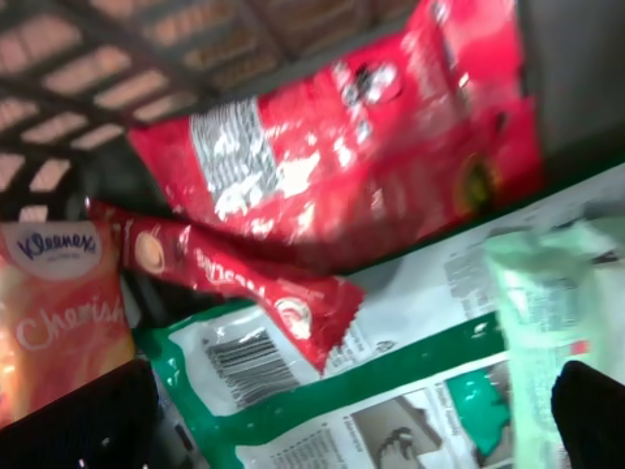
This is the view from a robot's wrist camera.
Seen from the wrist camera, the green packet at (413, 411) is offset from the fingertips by 3.1 centimeters right.
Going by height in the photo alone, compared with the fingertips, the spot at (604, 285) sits higher.
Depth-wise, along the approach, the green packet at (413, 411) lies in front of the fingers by 7.2 centimeters.
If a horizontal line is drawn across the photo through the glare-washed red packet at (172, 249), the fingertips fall below it.
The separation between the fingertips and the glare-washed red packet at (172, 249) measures 11.4 centimeters.
